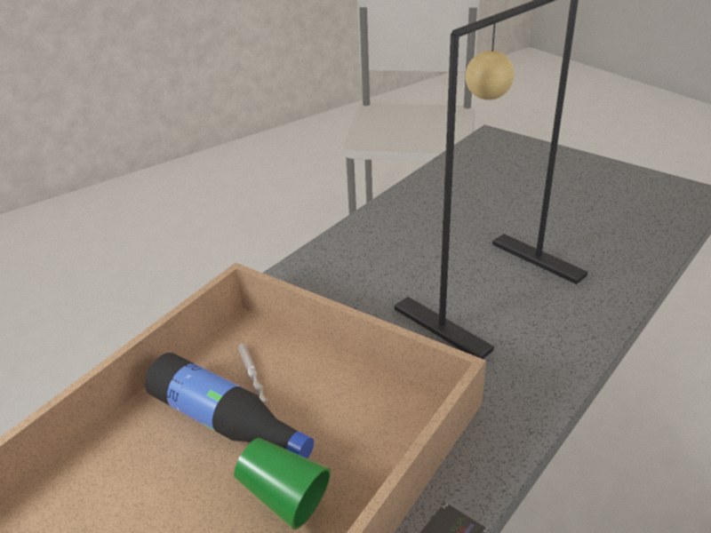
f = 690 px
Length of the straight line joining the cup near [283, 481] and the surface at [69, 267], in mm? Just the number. 2180
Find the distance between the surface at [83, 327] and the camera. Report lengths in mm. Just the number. 2325
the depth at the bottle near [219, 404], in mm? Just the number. 803
